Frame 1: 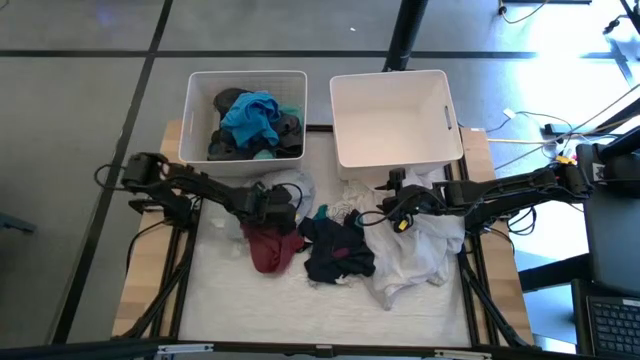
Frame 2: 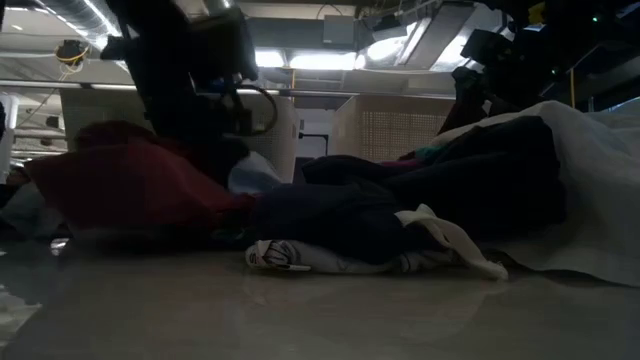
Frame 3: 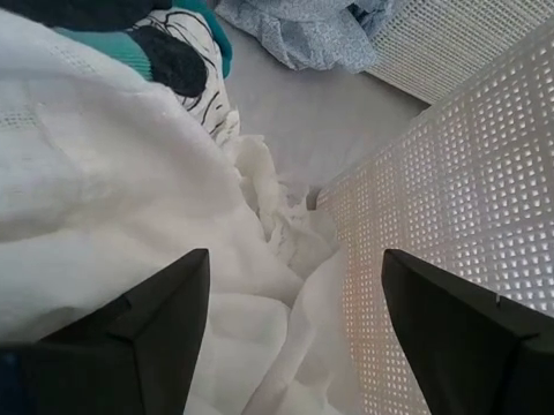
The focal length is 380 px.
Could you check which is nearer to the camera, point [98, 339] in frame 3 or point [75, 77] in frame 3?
point [98, 339] in frame 3

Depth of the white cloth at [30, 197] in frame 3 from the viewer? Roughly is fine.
4 in

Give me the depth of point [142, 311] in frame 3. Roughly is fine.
3 in

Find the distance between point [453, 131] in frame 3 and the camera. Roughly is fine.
7 in

